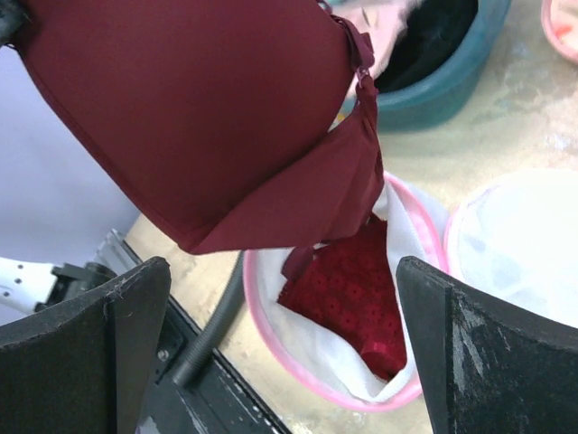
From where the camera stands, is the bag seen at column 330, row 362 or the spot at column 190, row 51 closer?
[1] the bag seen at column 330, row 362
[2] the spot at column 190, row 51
2
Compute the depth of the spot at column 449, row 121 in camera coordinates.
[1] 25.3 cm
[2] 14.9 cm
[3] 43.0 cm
3
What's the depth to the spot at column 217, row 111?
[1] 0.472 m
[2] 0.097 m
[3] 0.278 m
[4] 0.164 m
4
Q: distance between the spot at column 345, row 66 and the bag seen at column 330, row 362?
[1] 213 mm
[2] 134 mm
1
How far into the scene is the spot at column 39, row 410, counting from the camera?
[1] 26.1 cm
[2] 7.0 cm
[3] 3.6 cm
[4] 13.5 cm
2
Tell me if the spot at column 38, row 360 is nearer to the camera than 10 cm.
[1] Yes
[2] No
1
